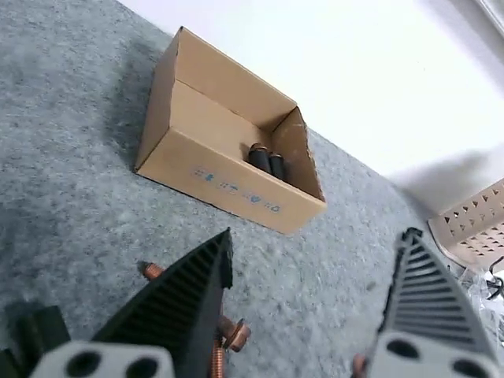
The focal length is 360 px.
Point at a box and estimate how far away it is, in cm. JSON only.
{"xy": [227, 161], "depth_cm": 25.1}
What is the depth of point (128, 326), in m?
0.086
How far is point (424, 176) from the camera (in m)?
0.595
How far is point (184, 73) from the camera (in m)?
0.355
